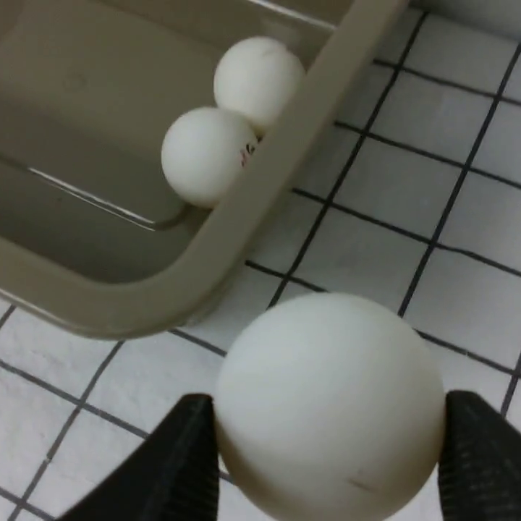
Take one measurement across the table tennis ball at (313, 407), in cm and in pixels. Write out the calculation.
Physical size: about 3.7 cm
Edges: (215, 407), (443, 407)
Apparent size = 443 - 215 = 228 px
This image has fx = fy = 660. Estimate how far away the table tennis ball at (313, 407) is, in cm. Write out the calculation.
Distance from the camera = focal length * physical size / apparent size = 660 * 3.7 / 228 = 10.7 cm
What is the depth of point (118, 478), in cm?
8.6
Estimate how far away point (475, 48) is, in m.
0.313
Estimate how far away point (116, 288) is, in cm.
17.0
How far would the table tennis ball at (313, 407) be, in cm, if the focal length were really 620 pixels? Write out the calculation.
Distance from the camera = focal length * physical size / apparent size = 620 * 3.7 / 228 = 10.1 cm
